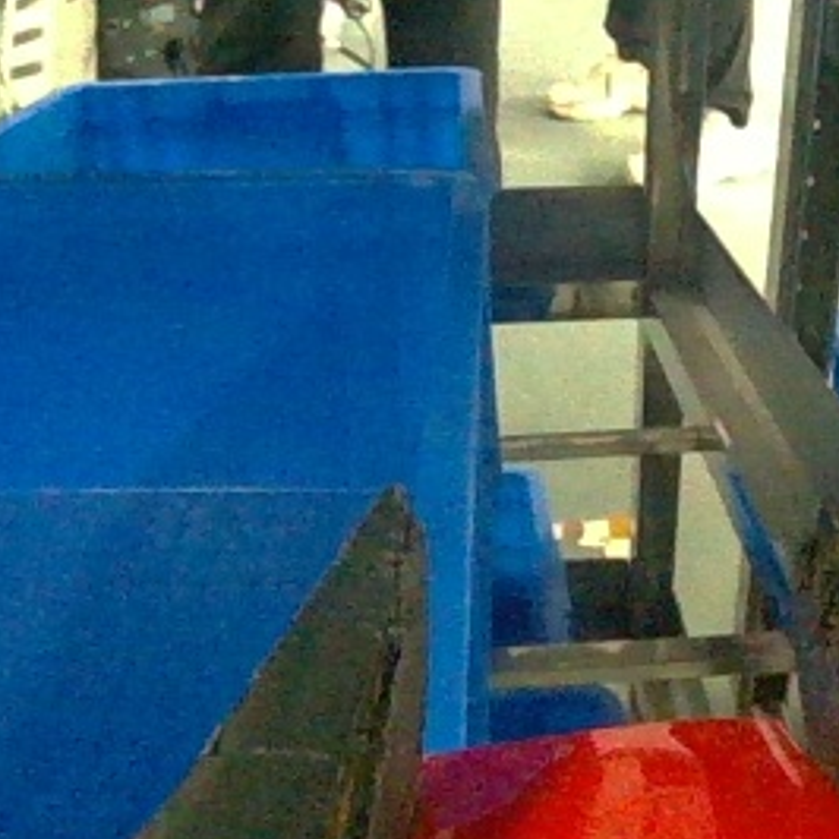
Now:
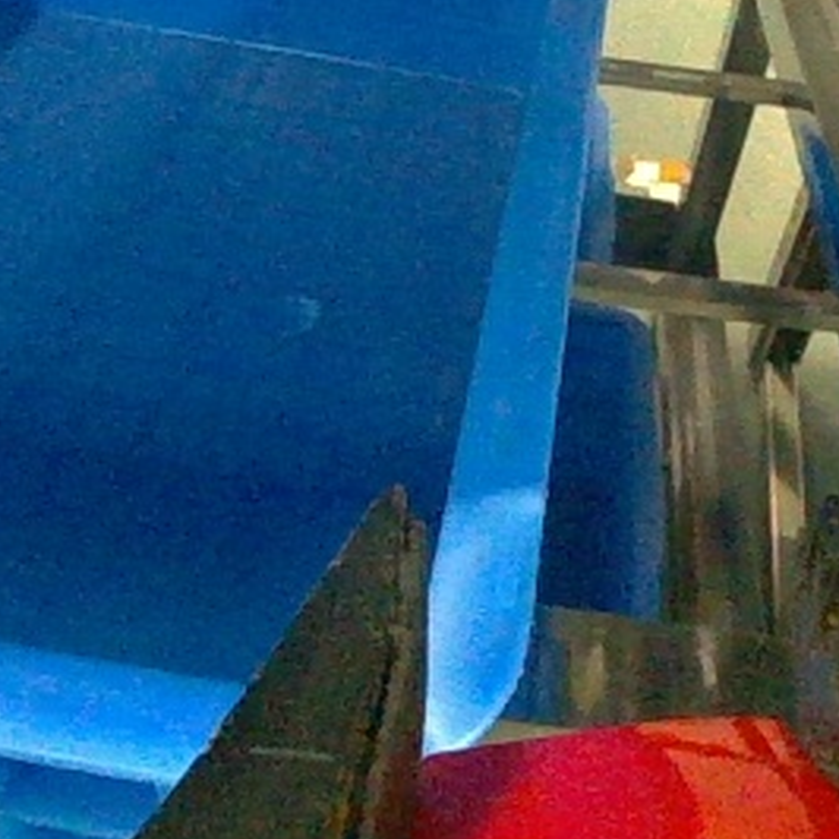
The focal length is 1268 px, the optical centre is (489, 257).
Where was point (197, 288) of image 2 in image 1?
[140, 750]
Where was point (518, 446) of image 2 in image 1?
out of view
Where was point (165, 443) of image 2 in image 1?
out of view
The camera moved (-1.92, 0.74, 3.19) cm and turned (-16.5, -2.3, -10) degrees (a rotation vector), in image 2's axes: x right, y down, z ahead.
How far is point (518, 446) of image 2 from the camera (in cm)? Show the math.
Same point in image 1: out of view, so can't triangulate
Depth by eye ≈ 21.4 cm
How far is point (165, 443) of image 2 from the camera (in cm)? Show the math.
Same point in image 1: out of view, so can't triangulate
Depth by eye ≈ 42.5 cm
